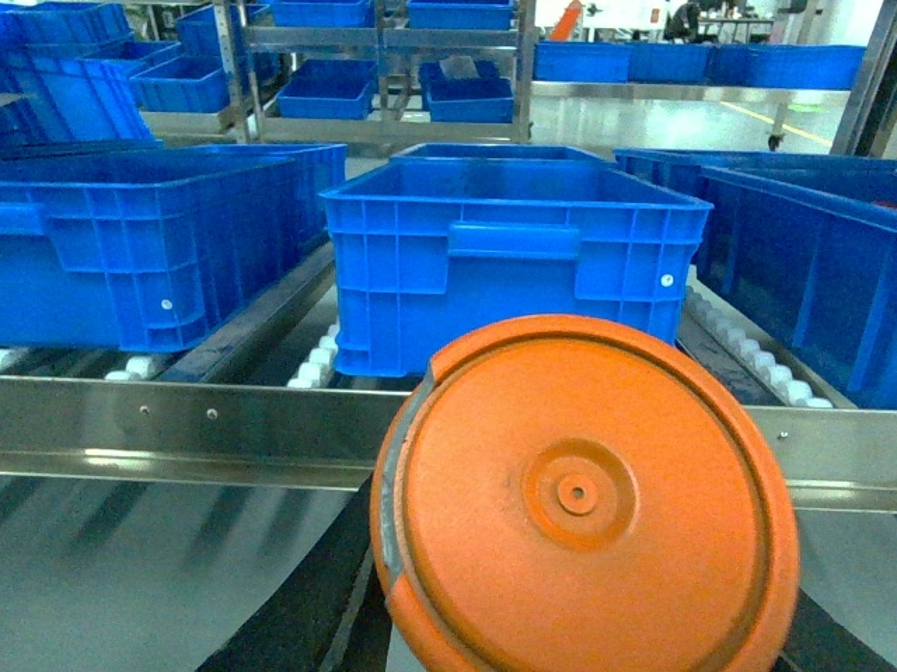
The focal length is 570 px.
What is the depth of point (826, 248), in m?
0.53
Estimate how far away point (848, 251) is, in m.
0.50
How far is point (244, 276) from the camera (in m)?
0.67
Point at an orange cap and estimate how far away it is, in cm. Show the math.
Pixel: (580, 504)
Edge pixels: (373, 494), (786, 494)
Apparent size = 786 - 373 = 413 px
Actual size ~ 4.8 cm
Depth = focal length * actual size / apparent size = 570 * 4.8 / 413 = 6.6 cm
